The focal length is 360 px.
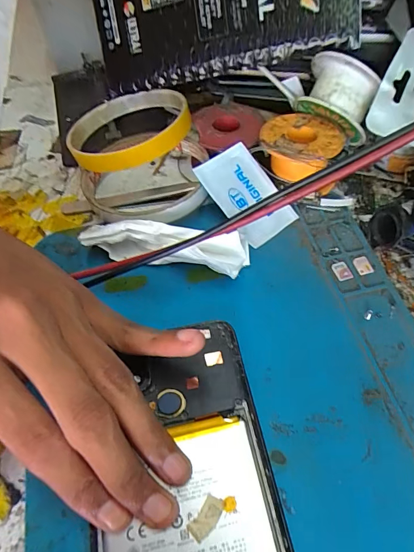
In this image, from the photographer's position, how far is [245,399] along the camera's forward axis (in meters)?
0.15

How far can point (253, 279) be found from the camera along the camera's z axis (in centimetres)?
21.0

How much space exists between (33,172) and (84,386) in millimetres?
210

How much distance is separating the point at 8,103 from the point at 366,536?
0.41 metres

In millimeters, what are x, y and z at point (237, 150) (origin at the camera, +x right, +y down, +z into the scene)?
(23, -74, 248)

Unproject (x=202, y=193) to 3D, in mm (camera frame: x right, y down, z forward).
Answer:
(0, -46, 239)

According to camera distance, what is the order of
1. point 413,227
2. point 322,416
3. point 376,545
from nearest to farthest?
point 376,545 < point 322,416 < point 413,227

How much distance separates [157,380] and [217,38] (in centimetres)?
23.3

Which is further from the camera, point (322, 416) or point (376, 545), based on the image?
point (322, 416)

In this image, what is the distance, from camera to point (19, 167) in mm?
298

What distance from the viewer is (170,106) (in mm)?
300

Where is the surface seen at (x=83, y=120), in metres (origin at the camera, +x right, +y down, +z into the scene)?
(-0.082, -0.101, 0.296)

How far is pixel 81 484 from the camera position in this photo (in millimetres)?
124

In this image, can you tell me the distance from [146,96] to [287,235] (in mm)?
153

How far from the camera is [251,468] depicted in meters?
0.13

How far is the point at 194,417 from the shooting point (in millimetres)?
152

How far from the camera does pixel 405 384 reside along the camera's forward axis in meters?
0.16

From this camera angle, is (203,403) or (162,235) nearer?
(203,403)

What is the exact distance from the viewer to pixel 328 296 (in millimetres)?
197

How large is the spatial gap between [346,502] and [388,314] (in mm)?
102

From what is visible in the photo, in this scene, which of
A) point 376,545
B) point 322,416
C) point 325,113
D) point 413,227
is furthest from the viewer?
point 325,113

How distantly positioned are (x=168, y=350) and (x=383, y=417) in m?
0.10
